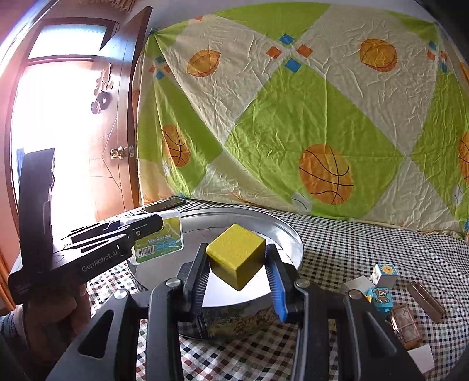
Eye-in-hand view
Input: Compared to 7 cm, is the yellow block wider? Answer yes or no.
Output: No
